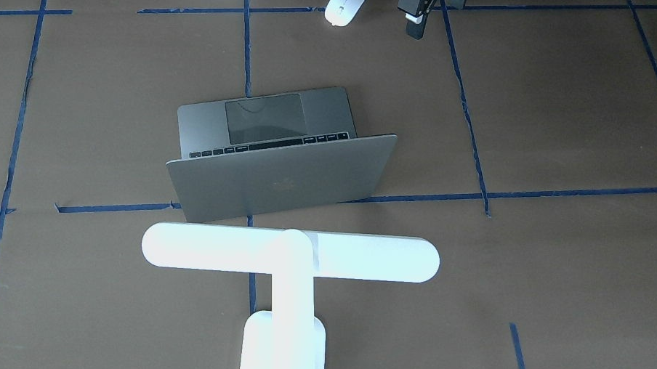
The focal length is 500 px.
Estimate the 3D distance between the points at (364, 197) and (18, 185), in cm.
57.6
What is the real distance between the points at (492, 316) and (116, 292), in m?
0.582
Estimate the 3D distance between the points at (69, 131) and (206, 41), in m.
0.298
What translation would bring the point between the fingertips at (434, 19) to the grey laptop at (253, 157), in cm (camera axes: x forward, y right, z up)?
1.5, -23.2, -17.5
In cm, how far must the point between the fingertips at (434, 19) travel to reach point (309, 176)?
26.9
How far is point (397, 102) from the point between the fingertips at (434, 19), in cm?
30.2
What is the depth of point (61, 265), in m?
0.782
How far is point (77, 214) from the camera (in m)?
0.816
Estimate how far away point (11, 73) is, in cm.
91.9
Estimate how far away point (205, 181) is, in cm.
68.6
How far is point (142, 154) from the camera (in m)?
0.863
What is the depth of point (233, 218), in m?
0.814
